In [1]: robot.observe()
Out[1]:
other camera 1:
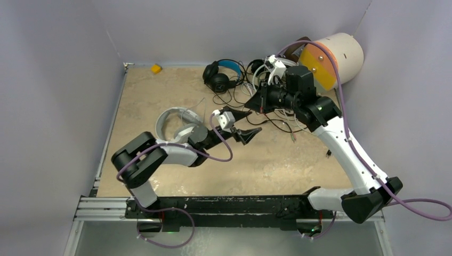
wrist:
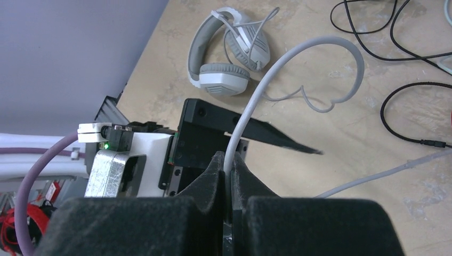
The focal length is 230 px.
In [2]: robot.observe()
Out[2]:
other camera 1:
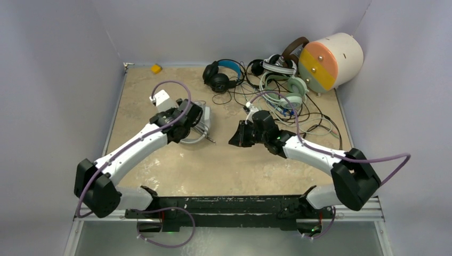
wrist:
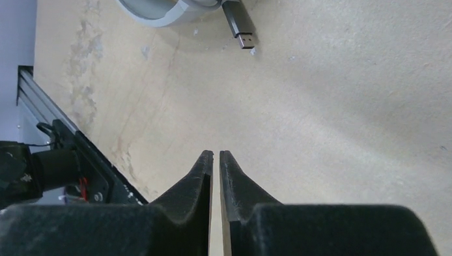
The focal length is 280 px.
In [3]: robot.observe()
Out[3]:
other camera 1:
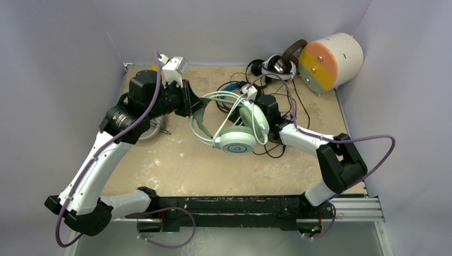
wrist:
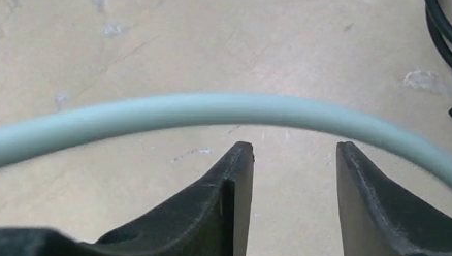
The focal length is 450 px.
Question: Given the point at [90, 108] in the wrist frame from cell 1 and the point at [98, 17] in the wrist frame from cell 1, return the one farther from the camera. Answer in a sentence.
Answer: The point at [90, 108] in the wrist frame from cell 1 is deeper.

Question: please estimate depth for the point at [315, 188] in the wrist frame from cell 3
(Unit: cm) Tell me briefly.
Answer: Estimated at 27.3 cm.

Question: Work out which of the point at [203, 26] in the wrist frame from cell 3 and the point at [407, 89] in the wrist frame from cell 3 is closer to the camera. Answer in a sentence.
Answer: The point at [407, 89] in the wrist frame from cell 3 is the nearer one.

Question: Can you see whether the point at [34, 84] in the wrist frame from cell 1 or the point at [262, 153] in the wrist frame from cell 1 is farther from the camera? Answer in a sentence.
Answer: The point at [34, 84] in the wrist frame from cell 1 lies farther out.

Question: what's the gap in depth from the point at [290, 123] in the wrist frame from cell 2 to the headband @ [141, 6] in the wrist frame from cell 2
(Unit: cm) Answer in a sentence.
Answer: I'd say 4.1 cm.

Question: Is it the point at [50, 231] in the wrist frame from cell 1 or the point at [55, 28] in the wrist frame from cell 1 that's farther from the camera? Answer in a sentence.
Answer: The point at [55, 28] in the wrist frame from cell 1 sits farther back.

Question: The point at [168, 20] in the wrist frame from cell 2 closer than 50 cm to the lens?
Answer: Yes.

